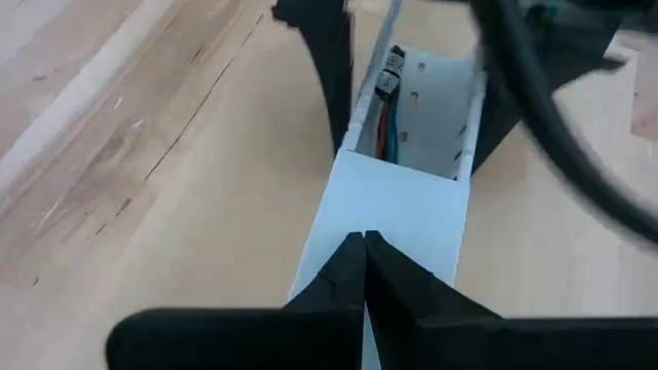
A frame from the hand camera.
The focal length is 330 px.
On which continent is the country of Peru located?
Peru is located in South America.

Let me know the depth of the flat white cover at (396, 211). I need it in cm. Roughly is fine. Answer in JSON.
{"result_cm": 11}

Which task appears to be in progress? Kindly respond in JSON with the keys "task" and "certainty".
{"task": "fitting or removing the cover of a cable channel", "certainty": "moderate"}

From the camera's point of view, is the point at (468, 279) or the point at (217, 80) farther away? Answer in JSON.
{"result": "point at (217, 80)"}

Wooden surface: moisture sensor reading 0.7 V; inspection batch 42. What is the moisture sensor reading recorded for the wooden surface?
0.7 V

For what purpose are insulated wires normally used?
Carrying electricity or signals

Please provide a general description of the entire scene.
The photo looks down on a pale wooden surface marked with dark cracks and grain. A long white channel runs across it, partly covered, with several coloured wires visible in the open section. Black gripper parts occupy the lower edge, while other dark, blurred parts and a thick black cable appear towards the top.

